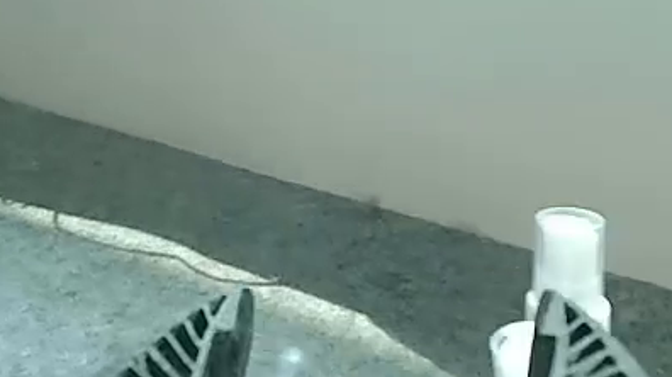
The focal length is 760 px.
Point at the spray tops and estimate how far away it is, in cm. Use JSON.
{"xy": [569, 250], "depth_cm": 20.6}
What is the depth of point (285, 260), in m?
0.429
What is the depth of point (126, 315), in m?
0.392
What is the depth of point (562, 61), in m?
0.378
